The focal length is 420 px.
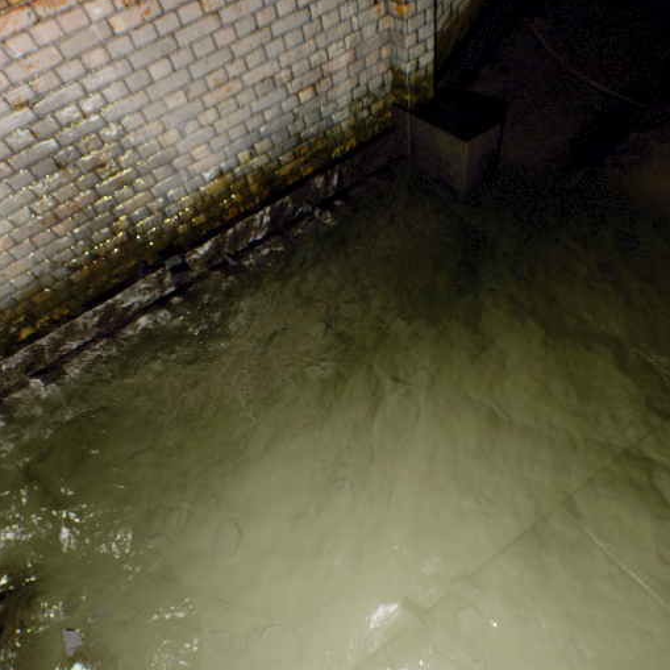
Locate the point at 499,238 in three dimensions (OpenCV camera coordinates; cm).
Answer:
(141, -81, 367)

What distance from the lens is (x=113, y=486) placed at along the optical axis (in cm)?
292

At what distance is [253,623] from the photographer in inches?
96.3

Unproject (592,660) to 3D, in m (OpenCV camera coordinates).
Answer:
(1.24, 1.56, 1.92)

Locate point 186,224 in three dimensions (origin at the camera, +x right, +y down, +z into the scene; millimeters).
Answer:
(-1204, -881, 3478)

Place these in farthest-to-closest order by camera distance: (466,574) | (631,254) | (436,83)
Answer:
(436,83), (631,254), (466,574)

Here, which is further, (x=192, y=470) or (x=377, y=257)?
(x=377, y=257)

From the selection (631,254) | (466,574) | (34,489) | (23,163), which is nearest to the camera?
(466,574)

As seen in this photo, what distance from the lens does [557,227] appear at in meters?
3.55

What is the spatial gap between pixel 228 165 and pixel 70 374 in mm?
2094

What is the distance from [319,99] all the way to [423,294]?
1.74 metres

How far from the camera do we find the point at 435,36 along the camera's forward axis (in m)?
3.69

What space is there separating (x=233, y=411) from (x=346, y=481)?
1.04 meters

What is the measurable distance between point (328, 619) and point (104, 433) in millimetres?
2105

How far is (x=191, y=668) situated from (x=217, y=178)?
3.32 meters

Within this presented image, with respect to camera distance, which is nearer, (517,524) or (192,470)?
(517,524)

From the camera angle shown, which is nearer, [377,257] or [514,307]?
[514,307]

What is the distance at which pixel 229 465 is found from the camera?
3099 millimetres

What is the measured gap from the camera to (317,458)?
118 inches

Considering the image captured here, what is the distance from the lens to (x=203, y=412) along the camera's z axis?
10.7 feet

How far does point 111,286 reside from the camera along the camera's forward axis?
3.44 metres

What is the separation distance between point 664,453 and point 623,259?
1.49 m

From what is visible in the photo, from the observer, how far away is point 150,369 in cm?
344
